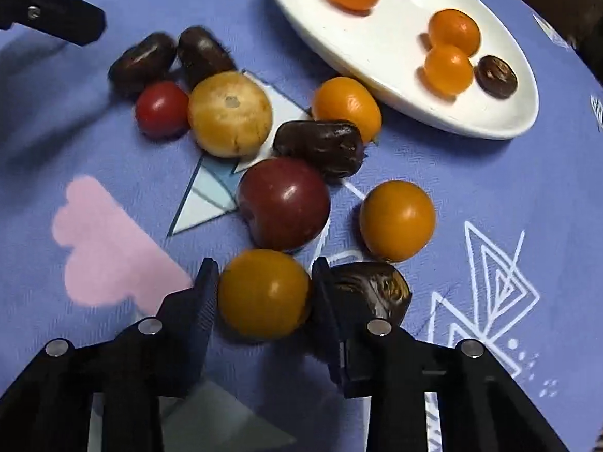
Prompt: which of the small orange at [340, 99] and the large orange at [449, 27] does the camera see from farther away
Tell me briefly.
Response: Farther: the large orange

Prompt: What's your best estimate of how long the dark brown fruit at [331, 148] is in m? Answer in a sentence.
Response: I make the dark brown fruit at [331, 148] about 0.04 meters.

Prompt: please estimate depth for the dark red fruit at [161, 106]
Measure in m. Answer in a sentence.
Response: That's 0.15 meters.

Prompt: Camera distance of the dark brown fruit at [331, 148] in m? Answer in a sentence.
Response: The depth is 0.13 meters.

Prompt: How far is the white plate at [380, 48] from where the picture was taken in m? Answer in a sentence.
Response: That's 0.21 meters.

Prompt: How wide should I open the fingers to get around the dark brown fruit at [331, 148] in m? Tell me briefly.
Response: Maybe 0.02 meters.

